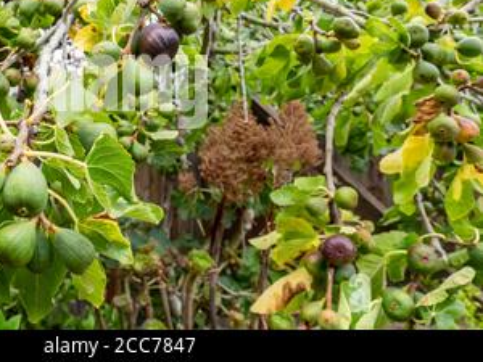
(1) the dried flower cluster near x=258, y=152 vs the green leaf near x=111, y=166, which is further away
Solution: the dried flower cluster
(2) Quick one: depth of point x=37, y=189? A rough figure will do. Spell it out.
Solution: eight hundred ten millimetres
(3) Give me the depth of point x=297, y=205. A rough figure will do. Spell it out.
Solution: one thousand one hundred eighty-four millimetres
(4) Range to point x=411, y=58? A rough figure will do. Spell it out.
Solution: one thousand one hundred ninety-one millimetres
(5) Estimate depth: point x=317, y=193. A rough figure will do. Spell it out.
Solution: one thousand one hundred seventy-three millimetres
